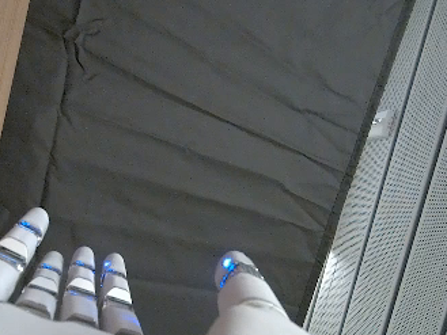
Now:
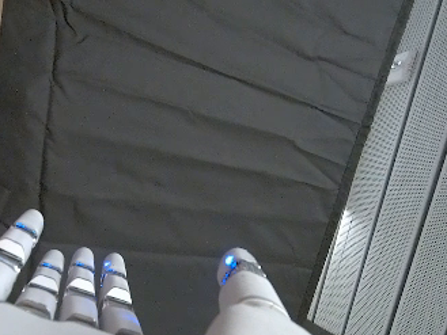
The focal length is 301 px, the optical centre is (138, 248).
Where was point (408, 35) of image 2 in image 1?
[387, 97]
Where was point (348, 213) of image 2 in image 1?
[333, 254]
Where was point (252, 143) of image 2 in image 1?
[243, 182]
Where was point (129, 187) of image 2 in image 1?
[126, 216]
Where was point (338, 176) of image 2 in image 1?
[324, 220]
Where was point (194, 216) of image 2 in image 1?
[187, 247]
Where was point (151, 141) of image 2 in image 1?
[149, 174]
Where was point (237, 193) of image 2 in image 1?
[228, 228]
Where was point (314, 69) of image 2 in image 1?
[302, 121]
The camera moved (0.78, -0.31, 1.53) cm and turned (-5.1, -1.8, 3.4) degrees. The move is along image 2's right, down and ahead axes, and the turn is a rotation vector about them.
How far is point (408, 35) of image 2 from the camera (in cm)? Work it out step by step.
Same point in image 1: (387, 97)
Lens distortion: small, but non-square pixels can throw off triangulation
Depth by eye ~ 142.6 cm
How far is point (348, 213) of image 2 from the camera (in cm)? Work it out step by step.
Same point in image 1: (333, 254)
Lens distortion: small
Without the rotation = (333, 254) rotated by (5.1, 1.8, -3.4) degrees = (347, 215)
Disparity in y = 215 - 213 = 2 px, too small to triangulate
Depth by eye ~ 159.6 cm
